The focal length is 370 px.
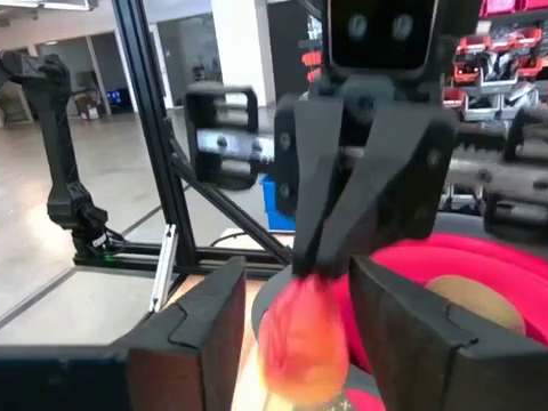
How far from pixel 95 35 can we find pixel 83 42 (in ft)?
0.613

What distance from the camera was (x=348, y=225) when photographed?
0.362 ft

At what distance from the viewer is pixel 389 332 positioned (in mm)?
80

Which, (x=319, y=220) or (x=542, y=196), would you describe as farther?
(x=542, y=196)

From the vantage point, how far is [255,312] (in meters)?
0.224

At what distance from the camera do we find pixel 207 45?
16.513ft

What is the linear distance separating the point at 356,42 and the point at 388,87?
0.082 ft

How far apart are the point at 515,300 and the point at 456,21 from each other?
0.210 meters

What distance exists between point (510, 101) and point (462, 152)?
199.7cm

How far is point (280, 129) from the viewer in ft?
0.524

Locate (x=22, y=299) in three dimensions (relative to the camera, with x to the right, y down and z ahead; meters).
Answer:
(-1.526, 0.571, 2.147)

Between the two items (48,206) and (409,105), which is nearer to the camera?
(409,105)

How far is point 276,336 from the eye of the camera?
10.2 centimetres

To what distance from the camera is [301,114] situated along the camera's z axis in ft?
0.491

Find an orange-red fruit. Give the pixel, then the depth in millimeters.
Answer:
(296, 337), 100 millimeters

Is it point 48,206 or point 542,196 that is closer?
point 542,196

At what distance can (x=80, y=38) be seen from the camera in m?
4.892

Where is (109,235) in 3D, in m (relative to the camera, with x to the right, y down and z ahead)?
(-0.361, 0.066, 0.786)

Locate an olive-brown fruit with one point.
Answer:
(465, 303)
